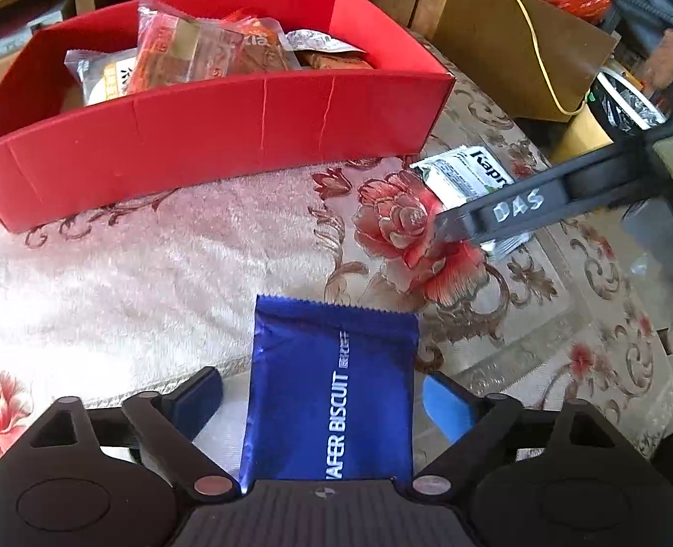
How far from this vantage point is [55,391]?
12.9cm

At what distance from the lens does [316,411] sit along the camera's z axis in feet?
0.444

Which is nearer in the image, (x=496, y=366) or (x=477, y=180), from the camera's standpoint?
(x=496, y=366)

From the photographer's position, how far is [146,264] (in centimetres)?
17.2

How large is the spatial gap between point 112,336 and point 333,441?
112mm

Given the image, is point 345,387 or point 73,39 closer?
point 345,387

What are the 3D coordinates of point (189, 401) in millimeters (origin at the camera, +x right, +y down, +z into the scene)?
(-47, 40, 106)

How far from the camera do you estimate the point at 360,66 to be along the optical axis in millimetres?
248

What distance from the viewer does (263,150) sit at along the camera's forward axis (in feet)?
0.640

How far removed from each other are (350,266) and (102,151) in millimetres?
142

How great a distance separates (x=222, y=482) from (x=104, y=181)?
172 millimetres

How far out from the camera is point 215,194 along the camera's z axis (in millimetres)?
202

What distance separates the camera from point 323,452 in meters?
0.127

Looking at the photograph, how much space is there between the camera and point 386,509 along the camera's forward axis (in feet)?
0.173

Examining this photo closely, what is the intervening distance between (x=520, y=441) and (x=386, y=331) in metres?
0.081

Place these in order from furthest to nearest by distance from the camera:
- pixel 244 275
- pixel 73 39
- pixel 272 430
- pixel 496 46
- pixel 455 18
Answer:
pixel 496 46 > pixel 455 18 > pixel 73 39 > pixel 244 275 > pixel 272 430

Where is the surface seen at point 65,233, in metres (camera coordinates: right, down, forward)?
(-0.154, -0.025, 0.170)

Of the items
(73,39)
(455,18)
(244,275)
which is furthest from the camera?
(455,18)

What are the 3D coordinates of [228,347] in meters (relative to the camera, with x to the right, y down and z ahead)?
(-0.049, 0.033, 0.160)

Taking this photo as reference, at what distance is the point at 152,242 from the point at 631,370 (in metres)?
0.330

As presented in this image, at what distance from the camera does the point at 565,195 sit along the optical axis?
137 millimetres

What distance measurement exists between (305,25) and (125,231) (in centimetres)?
24.9

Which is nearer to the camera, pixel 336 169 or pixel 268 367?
pixel 268 367
